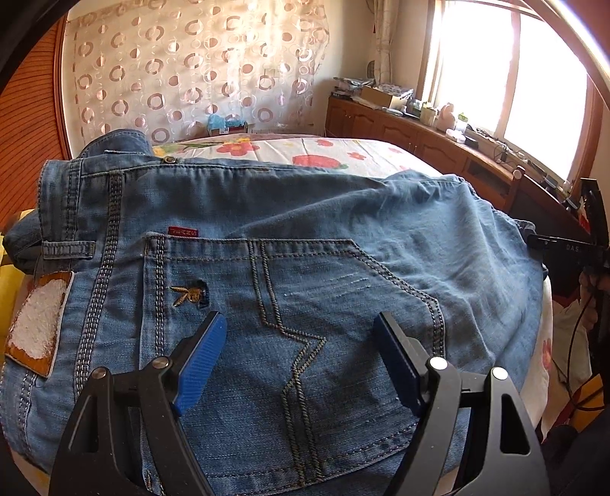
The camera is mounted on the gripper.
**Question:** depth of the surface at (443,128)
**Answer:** 46.5 inches.

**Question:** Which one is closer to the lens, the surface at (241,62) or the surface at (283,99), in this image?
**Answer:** The surface at (241,62).

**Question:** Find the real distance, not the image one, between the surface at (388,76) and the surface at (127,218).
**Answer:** 86.8 inches.

